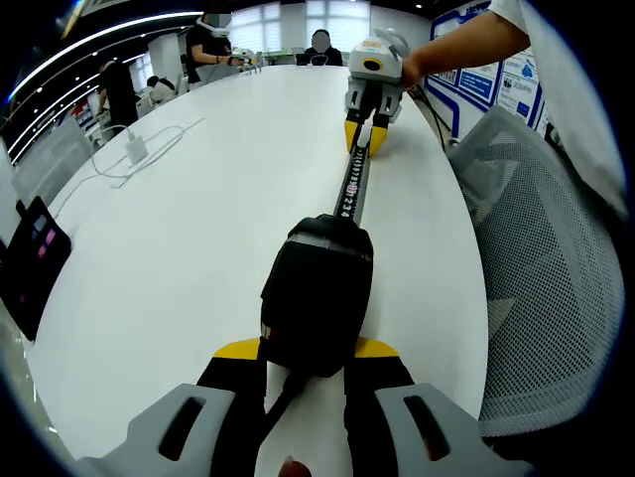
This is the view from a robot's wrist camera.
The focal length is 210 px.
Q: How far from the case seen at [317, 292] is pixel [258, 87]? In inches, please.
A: 34.7 in
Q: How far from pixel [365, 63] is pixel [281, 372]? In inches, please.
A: 13.9 in
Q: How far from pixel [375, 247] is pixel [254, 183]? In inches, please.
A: 6.5 in
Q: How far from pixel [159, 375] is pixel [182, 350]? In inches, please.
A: 1.4 in
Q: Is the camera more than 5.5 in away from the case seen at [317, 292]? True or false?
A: false
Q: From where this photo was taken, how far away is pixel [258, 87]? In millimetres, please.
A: 659 mm
